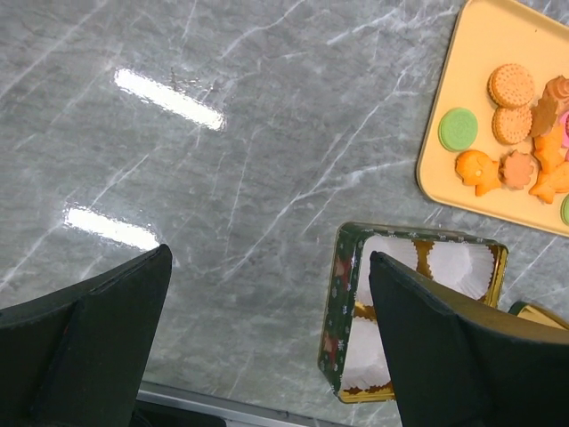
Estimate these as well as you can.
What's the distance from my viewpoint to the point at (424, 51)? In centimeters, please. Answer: 36 centimeters.
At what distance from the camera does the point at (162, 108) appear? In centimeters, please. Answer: 30 centimeters.
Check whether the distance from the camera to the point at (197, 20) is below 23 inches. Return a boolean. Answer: True
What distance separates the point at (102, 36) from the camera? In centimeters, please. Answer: 28 centimeters.
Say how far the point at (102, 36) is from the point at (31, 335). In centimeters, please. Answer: 29 centimeters.
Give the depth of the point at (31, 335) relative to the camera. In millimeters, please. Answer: 67 millimeters.
